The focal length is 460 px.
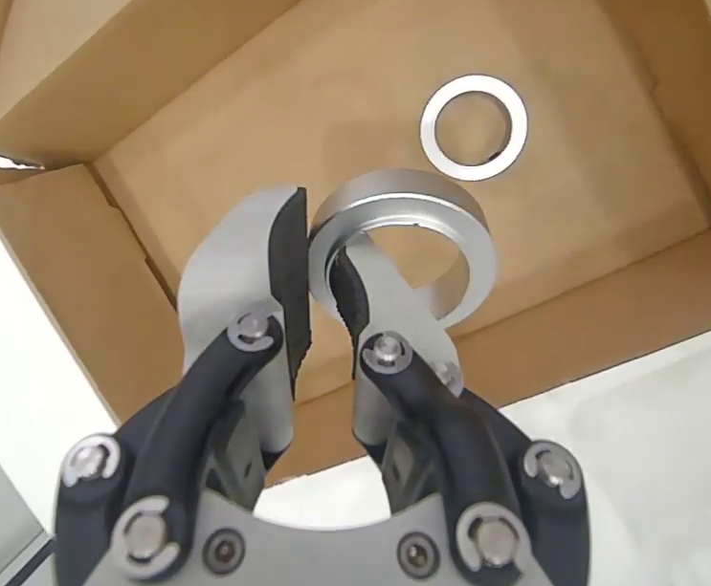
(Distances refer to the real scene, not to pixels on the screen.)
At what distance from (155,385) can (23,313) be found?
156 mm

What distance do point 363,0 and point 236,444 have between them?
222 millimetres

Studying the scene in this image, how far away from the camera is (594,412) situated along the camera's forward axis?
26.5 cm

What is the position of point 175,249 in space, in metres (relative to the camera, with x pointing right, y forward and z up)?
(-0.114, 0.283, 0.027)

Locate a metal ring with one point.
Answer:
(394, 197)

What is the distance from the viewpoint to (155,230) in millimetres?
282

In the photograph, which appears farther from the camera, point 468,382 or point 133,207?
point 133,207

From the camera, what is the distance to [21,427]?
364 mm

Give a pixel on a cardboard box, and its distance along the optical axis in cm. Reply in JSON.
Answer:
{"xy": [257, 104], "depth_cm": 24.4}

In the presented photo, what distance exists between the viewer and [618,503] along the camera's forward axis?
0.922 feet

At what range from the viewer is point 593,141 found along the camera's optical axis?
0.711 ft

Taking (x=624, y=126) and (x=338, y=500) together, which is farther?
(x=338, y=500)

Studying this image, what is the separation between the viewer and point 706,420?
0.837 ft

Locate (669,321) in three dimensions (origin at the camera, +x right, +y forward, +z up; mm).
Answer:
(124, 188, -11)

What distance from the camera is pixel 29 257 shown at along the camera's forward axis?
231 mm

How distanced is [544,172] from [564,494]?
0.18 metres

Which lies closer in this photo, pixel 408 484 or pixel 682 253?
pixel 408 484

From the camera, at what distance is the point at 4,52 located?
0.24 m

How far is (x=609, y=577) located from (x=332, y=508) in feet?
0.57
